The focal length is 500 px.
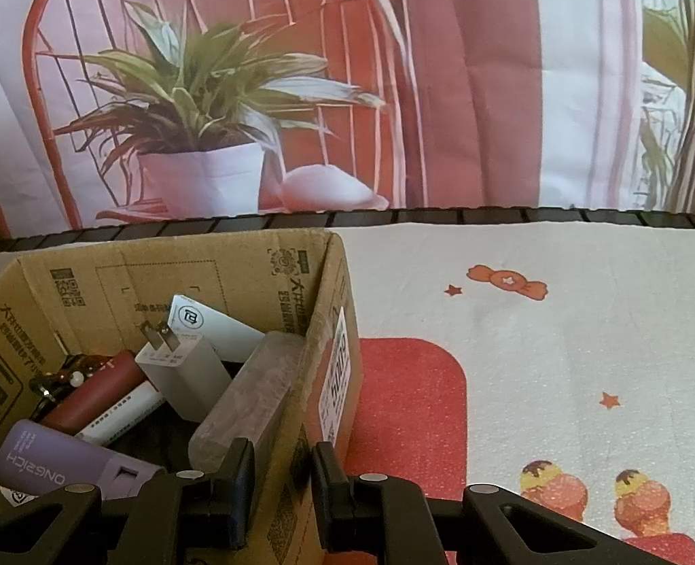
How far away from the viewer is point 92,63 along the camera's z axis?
441 millimetres

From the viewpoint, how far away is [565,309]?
33.2 cm

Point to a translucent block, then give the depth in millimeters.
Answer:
[244,411], 189 millimeters

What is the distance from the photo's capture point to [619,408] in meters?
0.255

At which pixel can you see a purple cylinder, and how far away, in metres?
[51, 462], 0.203 metres

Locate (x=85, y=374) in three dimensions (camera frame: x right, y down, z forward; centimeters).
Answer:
(-16.3, 5.6, 28.5)

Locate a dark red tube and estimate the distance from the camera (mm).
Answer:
(95, 398), 257 mm

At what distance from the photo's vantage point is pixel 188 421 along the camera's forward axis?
0.262m

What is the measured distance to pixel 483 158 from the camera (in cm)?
45.0

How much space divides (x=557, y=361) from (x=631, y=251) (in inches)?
6.21

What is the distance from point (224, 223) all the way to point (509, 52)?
32.1 centimetres

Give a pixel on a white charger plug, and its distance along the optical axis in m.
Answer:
(183, 370), 0.236 m

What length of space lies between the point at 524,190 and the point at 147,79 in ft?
1.232

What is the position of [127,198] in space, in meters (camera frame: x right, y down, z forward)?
(-0.250, -0.101, 0.546)

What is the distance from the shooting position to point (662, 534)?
0.615 feet

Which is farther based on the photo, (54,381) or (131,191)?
(131,191)

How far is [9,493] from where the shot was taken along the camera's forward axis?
118 millimetres

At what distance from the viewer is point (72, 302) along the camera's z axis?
28.1 cm

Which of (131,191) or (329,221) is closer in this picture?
(329,221)

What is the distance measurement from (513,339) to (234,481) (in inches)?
9.89

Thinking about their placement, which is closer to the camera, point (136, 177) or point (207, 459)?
point (207, 459)
